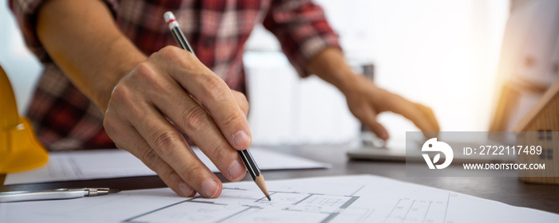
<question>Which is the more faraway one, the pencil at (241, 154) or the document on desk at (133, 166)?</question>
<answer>the document on desk</answer>
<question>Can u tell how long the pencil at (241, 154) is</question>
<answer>6.9 in</answer>
